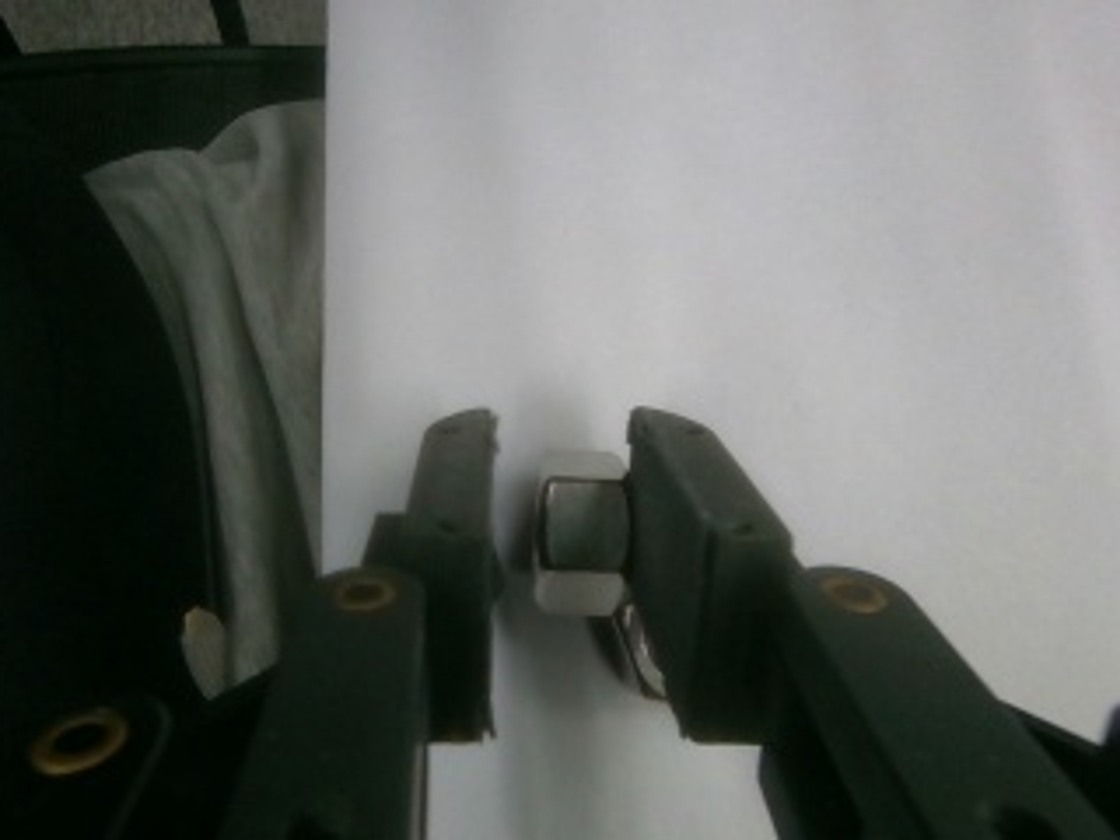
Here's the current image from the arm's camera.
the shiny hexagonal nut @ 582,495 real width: 1.1 centimetres
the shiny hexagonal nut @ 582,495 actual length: 2.0 centimetres
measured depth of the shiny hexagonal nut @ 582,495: 9.1 centimetres
